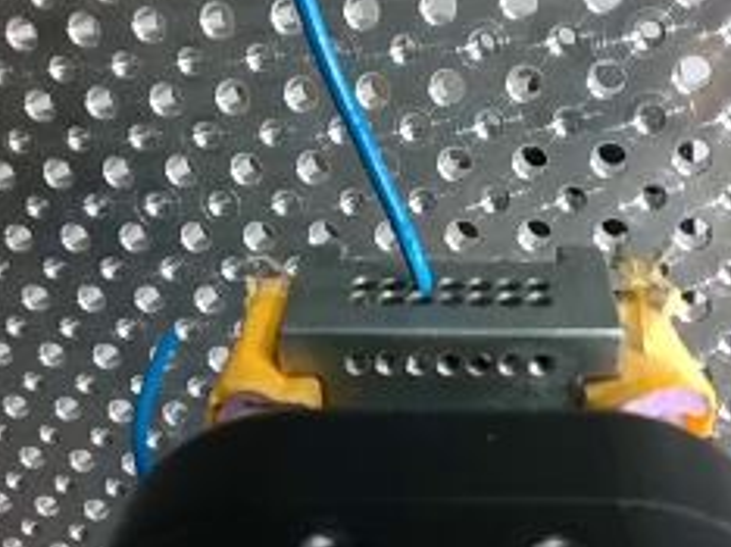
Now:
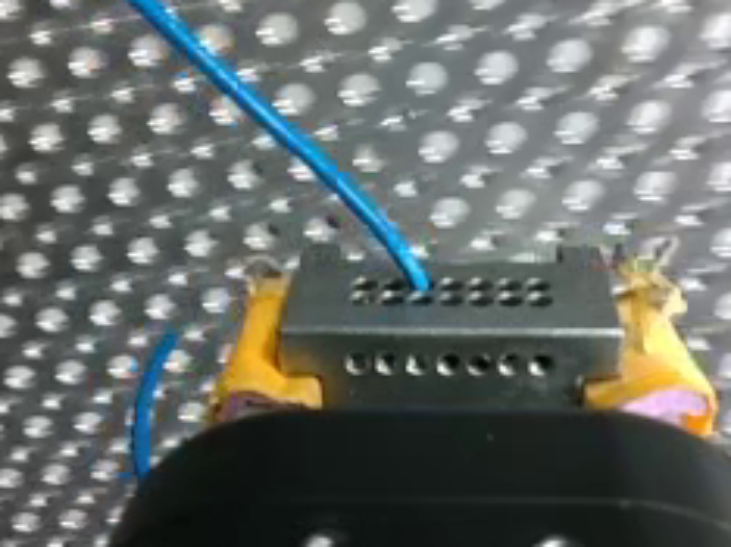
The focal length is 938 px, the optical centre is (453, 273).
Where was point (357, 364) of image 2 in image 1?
moved
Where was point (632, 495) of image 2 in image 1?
on the gripper
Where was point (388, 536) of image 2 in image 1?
on the gripper
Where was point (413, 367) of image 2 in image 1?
moved
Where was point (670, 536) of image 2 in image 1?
on the gripper
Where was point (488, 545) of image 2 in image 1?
on the gripper
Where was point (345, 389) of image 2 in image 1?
moved
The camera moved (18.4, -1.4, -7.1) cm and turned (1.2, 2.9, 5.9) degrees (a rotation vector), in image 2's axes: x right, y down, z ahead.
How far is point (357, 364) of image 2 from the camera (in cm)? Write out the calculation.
In image 1: it moved, so can't triangulate
Estimated depth ≈ 12.6 cm
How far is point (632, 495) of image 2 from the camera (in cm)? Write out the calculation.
In image 1: it moves with the camera, so can't triangulate
Estimated depth ≈ 8.2 cm
